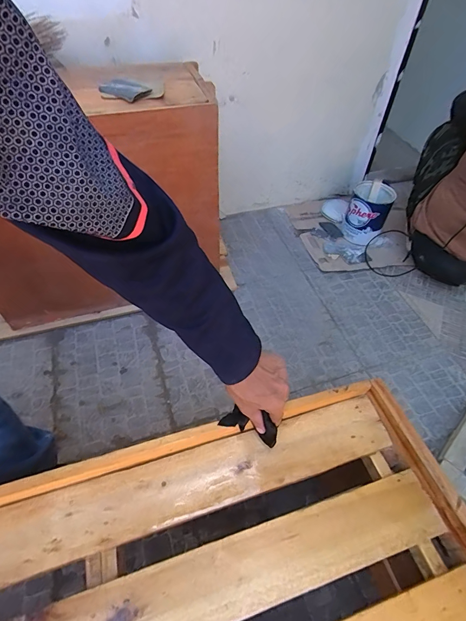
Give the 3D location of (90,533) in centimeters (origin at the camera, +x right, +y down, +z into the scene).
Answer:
(-18.6, 29.1, 45.0)

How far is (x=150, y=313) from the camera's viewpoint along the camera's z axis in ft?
1.235

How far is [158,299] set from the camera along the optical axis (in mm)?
348

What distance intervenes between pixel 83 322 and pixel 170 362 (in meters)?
0.338

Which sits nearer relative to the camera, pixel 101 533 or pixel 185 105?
pixel 101 533

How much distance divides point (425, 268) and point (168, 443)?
1091mm

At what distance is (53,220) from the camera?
0.223 metres

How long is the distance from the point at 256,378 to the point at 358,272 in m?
0.957

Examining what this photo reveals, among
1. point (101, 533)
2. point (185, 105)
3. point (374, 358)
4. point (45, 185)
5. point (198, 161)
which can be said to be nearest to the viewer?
point (45, 185)

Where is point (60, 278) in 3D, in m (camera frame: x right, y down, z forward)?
(-0.467, -0.089, 0.923)

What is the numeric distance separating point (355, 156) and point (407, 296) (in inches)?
25.90

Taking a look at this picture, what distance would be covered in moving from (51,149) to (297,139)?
143.5 centimetres

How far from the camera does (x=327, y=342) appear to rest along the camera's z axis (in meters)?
1.088

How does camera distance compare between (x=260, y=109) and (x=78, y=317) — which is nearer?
(x=78, y=317)

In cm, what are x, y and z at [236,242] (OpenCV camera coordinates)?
(1.6, -28.2, 139.4)

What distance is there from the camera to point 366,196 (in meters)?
1.354

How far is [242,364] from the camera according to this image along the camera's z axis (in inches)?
17.19

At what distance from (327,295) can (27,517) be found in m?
1.020

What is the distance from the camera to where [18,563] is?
43.0cm

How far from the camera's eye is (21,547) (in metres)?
0.441

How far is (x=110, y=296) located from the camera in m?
1.094

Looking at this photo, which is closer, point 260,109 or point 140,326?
point 140,326

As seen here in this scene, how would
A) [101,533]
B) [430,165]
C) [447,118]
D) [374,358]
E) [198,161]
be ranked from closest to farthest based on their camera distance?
1. [101,533]
2. [198,161]
3. [374,358]
4. [430,165]
5. [447,118]
